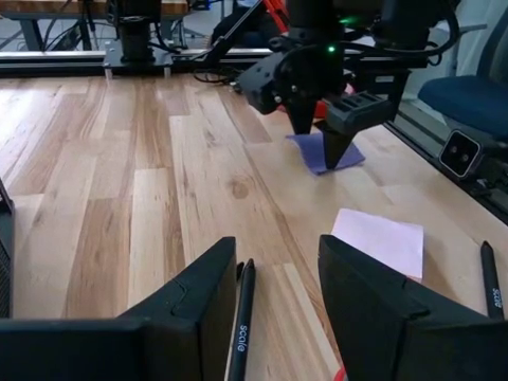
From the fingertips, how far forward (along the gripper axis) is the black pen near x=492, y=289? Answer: 5.2 inches
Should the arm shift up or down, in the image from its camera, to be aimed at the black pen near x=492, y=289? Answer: down
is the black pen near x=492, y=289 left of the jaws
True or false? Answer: false
